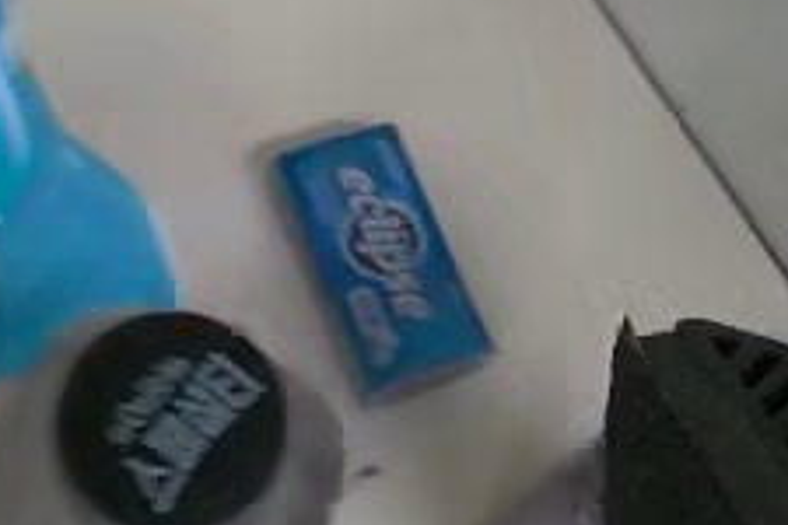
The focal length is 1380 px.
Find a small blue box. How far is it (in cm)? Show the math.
Position in the image: (397, 306)
Opposite edges: (330, 133), (429, 380)
Apparent span = sqrt((429 - 330)^2 + (380 - 133)^2) = 266 px
Real span ≈ 7.9 cm
Distance = focal length * real span / apparent span = 1380 * 7.9 / 266 = 41.0 cm
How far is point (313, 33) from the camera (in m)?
0.444
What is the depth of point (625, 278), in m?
0.425
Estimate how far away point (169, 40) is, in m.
0.437
